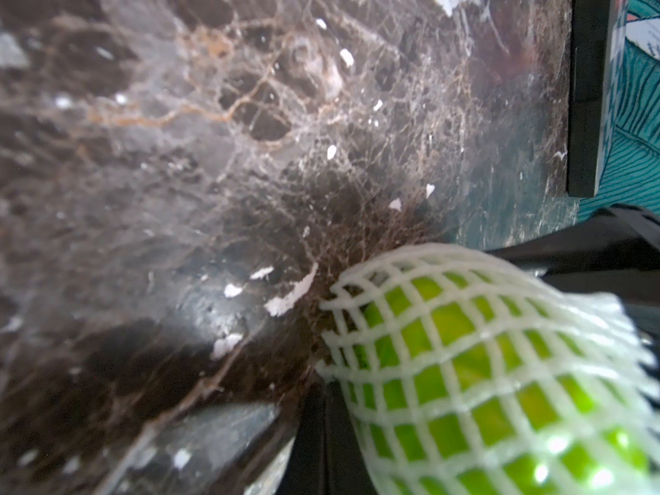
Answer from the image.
- distant one of the spot at 372,169, the spot at 280,41: The spot at 372,169.
- the spot at 212,177 z-depth: 2.6 inches.
- camera range to the spot at 396,453: 3.0 inches.
- the spot at 232,345 camera range: 2.9 inches.
- the spot at 616,91 depth value: 14.5 inches.
- estimated depth of the spot at 239,345: 3.0 inches.
